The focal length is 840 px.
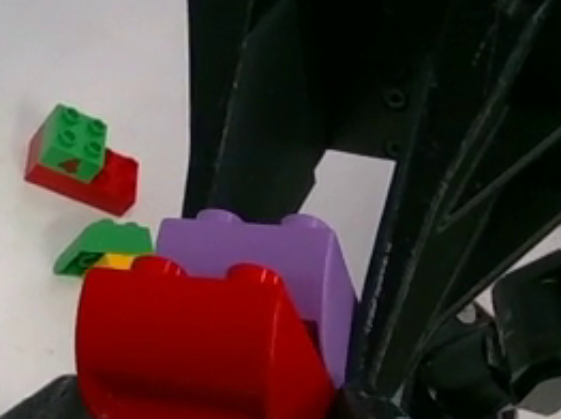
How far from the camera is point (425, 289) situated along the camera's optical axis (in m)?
0.155

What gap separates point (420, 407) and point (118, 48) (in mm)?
326

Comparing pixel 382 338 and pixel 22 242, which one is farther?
pixel 22 242

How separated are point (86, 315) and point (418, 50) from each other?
0.107m

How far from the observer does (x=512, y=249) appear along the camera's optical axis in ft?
0.604

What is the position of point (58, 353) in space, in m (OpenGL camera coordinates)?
(-0.118, -0.077, -0.436)

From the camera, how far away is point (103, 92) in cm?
55.4

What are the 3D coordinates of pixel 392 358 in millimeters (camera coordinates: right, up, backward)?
(20, -27, -152)

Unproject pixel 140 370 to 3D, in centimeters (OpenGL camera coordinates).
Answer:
(-2.0, -2.3, -11.6)

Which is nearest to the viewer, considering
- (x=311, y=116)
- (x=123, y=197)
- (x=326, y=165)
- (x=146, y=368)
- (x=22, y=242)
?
(x=146, y=368)

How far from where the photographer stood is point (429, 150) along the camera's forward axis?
15.1 centimetres

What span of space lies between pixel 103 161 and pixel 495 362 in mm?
287

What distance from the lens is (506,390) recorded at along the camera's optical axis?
55.7 centimetres

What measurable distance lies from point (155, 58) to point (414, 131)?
47.5cm

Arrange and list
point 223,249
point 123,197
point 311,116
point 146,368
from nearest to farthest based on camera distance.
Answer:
point 146,368
point 223,249
point 311,116
point 123,197

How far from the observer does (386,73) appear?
0.200 metres

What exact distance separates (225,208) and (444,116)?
46mm

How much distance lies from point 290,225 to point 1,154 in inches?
14.73

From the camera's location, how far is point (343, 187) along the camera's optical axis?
671mm

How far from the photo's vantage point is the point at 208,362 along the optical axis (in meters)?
0.113

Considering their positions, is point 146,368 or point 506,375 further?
point 506,375

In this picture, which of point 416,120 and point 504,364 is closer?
point 416,120

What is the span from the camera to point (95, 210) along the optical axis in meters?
0.499
